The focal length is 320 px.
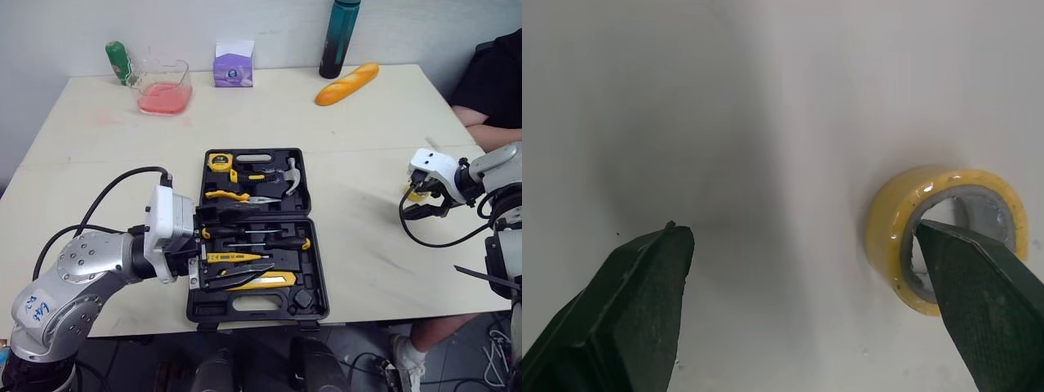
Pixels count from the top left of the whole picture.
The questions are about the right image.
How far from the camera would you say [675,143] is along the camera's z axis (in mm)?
99

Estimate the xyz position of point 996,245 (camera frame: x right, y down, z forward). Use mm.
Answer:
(47, 11, 69)

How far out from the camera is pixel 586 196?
0.324 feet

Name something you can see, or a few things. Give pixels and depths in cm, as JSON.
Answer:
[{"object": "yellow tape roll", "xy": [885, 232], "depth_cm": 9.4}]

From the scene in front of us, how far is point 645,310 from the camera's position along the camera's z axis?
0.211 feet

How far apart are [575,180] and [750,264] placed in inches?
2.38

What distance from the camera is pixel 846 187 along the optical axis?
10.7 cm

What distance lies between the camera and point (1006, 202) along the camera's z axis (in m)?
0.10

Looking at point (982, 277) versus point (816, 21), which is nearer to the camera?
point (982, 277)

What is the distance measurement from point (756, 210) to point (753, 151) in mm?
20

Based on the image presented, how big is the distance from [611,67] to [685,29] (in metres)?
0.02

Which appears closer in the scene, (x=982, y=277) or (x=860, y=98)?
(x=982, y=277)

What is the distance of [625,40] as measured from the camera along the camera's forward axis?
0.09m

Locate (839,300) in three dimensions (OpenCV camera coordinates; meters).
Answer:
(0.021, 0.038, 0.114)

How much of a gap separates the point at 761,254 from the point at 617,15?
3.27 inches

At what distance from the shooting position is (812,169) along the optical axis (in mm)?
105

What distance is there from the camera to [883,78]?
0.10 metres

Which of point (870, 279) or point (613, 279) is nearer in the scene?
point (613, 279)
